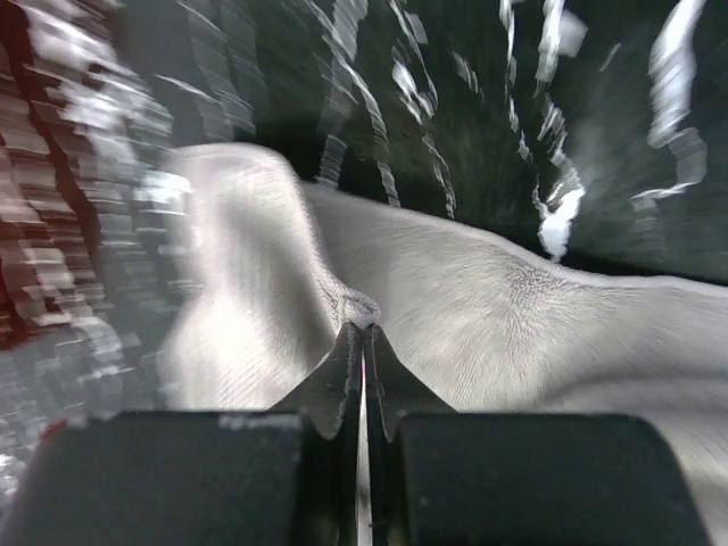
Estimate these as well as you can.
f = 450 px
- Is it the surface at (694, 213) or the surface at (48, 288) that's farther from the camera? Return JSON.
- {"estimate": "surface at (48, 288)"}
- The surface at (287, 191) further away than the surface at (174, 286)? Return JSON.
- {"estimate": false}
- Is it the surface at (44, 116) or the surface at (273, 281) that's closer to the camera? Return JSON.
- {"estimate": "surface at (273, 281)"}
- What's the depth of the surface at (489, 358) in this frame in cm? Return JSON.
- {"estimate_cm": 21.2}
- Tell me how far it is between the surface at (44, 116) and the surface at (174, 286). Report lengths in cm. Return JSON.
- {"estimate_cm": 11.7}
